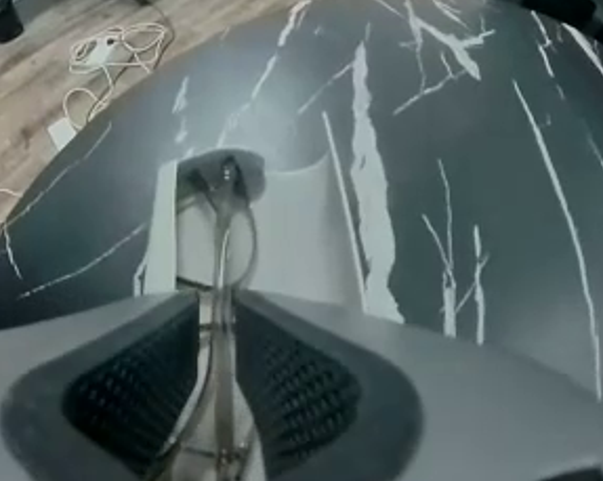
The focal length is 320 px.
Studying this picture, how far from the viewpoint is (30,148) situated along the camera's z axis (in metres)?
0.860

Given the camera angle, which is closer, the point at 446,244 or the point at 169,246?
the point at 169,246

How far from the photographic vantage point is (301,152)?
191 millimetres

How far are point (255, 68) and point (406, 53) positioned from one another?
129 mm

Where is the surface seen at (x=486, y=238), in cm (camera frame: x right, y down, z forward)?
(10.7, 0.4, 18.8)

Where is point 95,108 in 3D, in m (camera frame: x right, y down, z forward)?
(-0.776, -0.473, 0.958)

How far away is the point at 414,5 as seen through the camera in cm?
26.8

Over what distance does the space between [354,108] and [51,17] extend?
1977 millimetres

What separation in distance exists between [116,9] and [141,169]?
1729 millimetres

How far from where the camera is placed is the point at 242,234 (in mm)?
167

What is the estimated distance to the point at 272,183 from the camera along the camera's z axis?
179 millimetres

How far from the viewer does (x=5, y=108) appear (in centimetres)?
87.8

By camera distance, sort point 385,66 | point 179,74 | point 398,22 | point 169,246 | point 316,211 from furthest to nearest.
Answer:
point 398,22 → point 385,66 → point 179,74 → point 316,211 → point 169,246

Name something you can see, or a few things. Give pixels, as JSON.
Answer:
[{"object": "glasses", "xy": [221, 232]}]

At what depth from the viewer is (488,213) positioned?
0.635 feet

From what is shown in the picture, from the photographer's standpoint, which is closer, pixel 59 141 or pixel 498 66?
pixel 498 66

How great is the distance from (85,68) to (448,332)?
59.26 inches

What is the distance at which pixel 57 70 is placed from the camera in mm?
979
